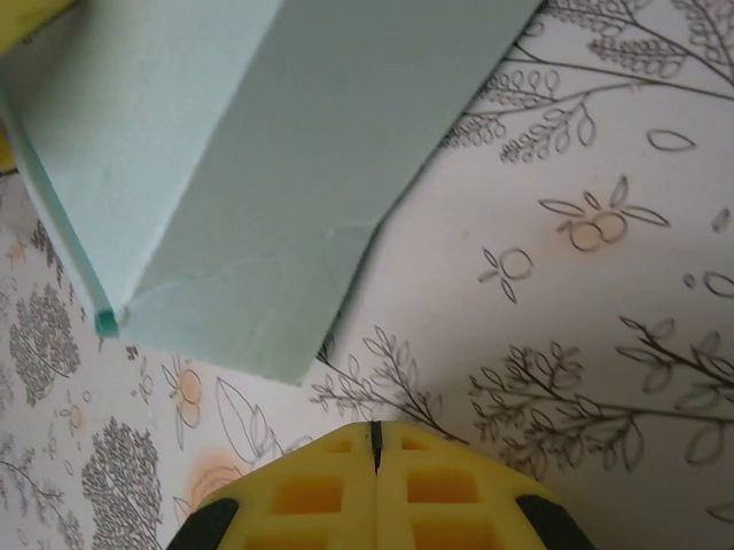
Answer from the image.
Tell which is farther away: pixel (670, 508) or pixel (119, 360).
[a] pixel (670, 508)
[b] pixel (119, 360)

b

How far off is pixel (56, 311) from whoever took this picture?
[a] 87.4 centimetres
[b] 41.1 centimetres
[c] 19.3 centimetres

c

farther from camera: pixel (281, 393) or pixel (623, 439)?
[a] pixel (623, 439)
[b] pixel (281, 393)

b

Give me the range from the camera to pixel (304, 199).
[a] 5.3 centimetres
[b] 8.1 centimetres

b

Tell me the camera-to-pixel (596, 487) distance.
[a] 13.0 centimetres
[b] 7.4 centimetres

b

